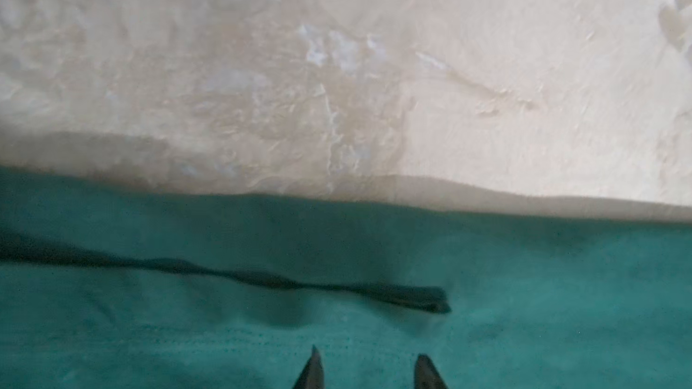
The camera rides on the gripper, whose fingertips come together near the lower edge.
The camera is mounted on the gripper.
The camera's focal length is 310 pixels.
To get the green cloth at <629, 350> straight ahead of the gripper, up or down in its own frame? Down.
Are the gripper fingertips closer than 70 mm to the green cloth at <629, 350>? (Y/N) N.
